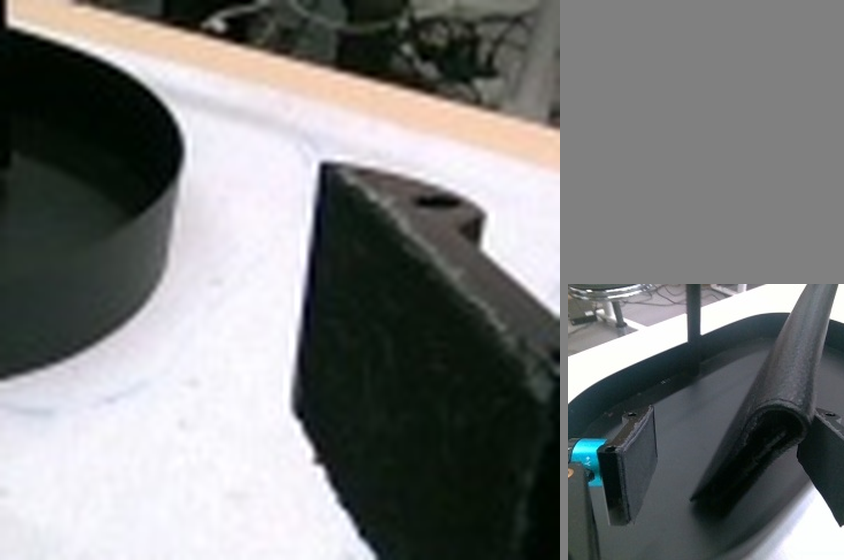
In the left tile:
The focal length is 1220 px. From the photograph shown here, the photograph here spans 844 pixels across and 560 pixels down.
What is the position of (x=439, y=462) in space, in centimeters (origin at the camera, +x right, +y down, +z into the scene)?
(1.2, 1.4, 10.0)

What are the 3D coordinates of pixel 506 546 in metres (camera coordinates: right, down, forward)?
(0.015, 0.018, 0.091)

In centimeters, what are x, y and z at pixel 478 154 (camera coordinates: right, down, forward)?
(6.0, -4.0, 42.6)

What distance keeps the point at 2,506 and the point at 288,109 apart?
22.0 cm

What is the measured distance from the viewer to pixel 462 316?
0.097m

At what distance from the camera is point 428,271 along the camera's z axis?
10.2 centimetres

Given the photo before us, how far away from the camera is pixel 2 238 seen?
34.0cm

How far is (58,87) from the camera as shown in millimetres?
382

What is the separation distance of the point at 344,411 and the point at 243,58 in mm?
403

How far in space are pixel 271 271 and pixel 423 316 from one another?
244 mm

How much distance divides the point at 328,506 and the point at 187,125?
179 mm

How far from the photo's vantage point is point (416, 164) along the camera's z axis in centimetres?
41.2

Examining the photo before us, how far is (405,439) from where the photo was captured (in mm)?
106

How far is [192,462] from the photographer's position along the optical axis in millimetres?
274

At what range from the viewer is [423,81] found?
6.751ft

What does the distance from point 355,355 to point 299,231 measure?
251 millimetres

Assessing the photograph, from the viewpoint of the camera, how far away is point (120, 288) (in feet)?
0.988
